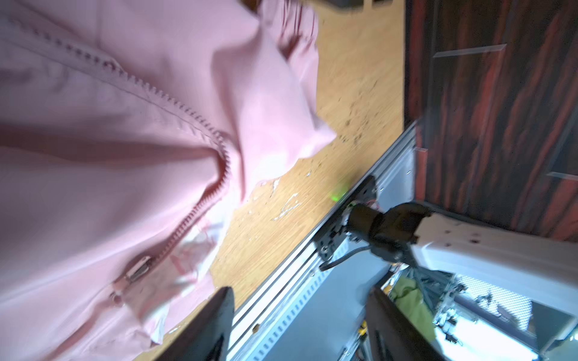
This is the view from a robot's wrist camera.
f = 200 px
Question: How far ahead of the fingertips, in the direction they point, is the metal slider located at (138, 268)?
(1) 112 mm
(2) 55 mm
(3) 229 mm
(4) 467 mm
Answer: 2

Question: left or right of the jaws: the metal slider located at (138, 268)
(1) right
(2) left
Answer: 2

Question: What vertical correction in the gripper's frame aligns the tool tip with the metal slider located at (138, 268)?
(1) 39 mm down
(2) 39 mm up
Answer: 1

